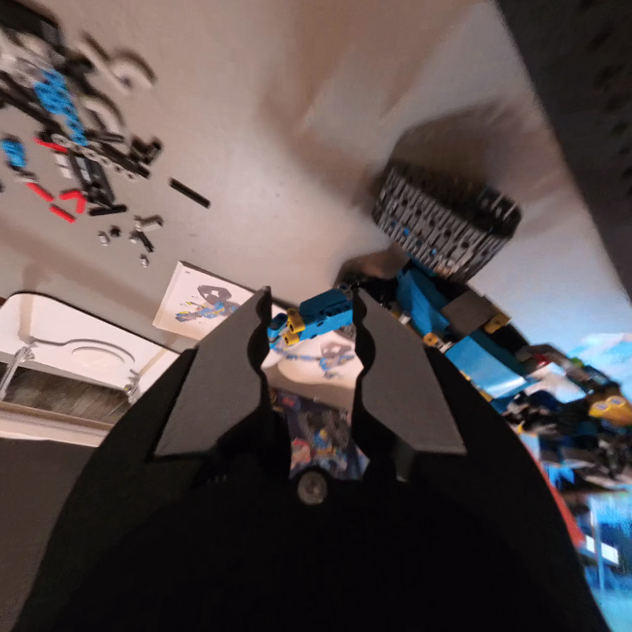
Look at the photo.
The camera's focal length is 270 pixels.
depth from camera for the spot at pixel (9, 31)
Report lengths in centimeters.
13.7 centimeters
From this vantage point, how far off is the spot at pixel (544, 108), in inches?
6.9 inches
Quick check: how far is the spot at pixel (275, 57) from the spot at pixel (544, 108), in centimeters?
17.6 centimeters
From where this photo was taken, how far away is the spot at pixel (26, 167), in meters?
0.191 meters
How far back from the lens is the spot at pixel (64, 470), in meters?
0.252 meters
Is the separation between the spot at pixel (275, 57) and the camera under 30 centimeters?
Yep
